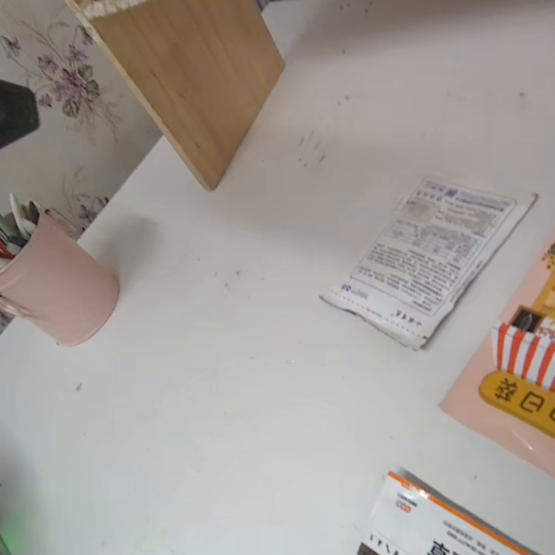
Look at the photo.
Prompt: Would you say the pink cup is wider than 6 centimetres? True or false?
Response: True

